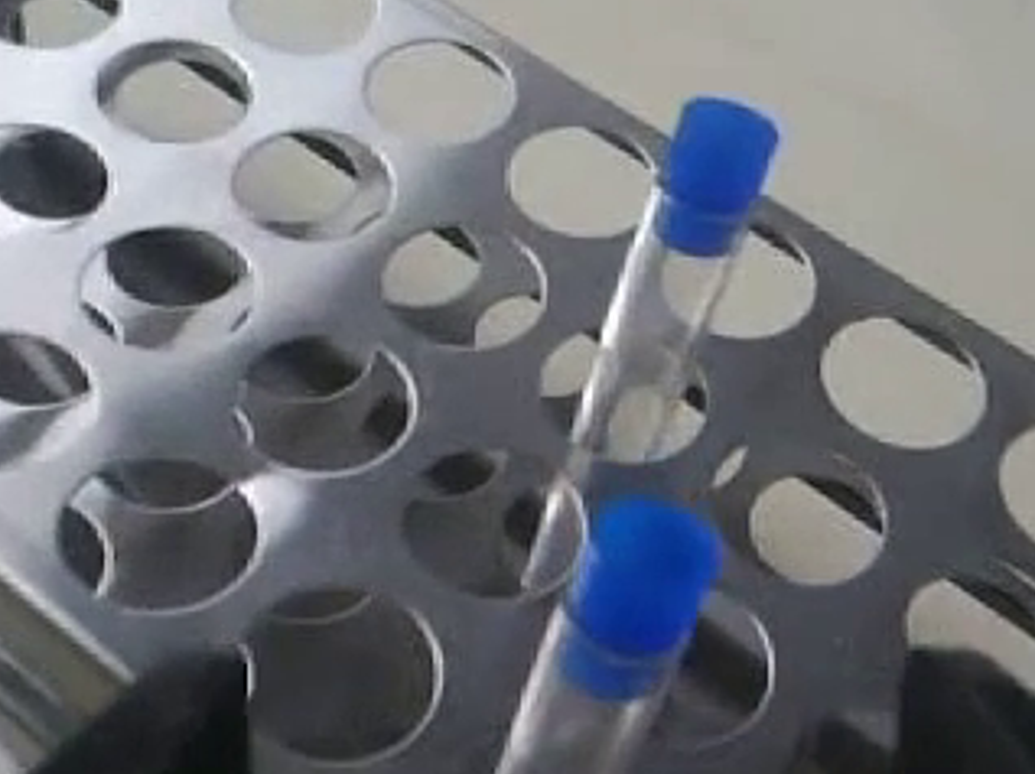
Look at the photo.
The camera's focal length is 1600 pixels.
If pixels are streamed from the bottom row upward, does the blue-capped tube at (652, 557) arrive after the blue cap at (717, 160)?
No.

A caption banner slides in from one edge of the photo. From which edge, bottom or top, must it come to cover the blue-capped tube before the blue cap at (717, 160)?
Bottom.

